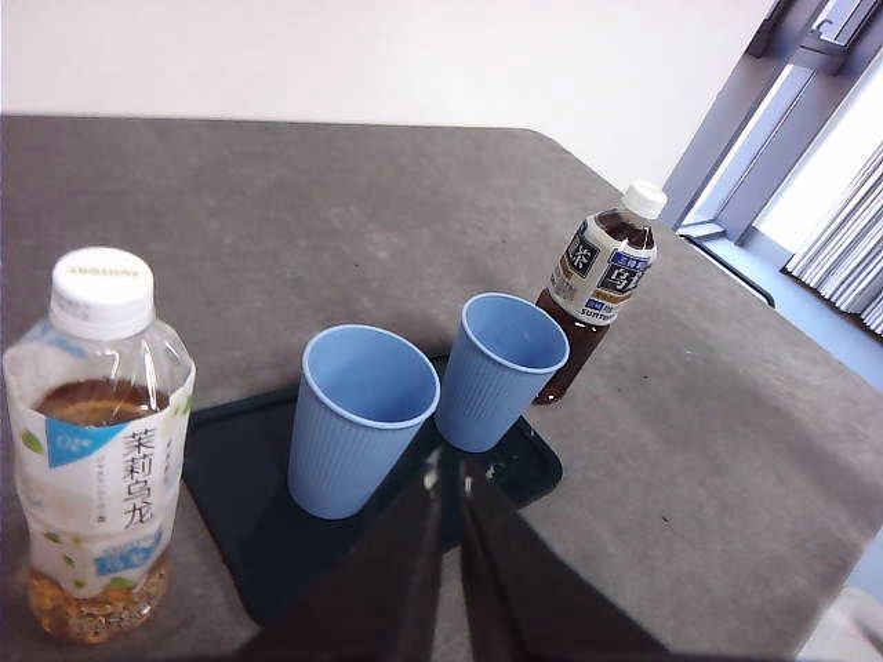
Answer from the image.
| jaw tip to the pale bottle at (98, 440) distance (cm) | 15.8 |
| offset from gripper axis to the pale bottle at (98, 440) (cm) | 12.5 left; 4.2 down |
